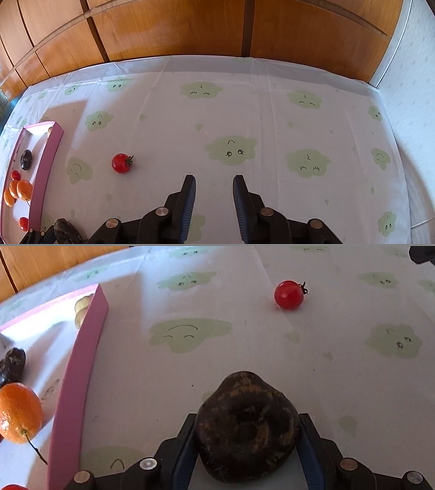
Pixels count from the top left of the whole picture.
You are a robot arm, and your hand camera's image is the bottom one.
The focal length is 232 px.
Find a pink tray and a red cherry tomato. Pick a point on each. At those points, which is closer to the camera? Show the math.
Pink tray: pixel (77, 382), depth ≈ 12.5 cm
Red cherry tomato: pixel (288, 294), depth ≈ 18.8 cm
Compare the depths: 12.5 < 18.8
Closer to the camera: pink tray
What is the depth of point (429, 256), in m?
0.128
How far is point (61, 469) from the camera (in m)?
0.079
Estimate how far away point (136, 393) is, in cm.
14.0
